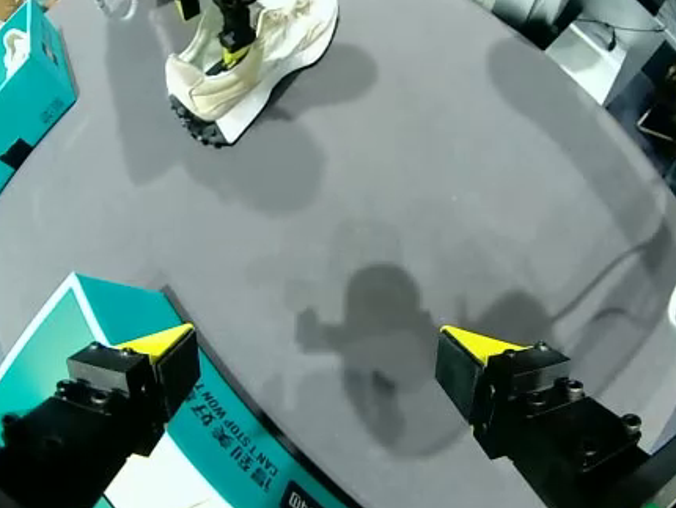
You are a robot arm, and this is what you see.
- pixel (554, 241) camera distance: 0.322m
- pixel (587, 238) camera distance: 0.320m
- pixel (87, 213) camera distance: 0.356m
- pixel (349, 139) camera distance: 0.356m
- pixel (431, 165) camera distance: 0.345m
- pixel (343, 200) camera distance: 0.343m
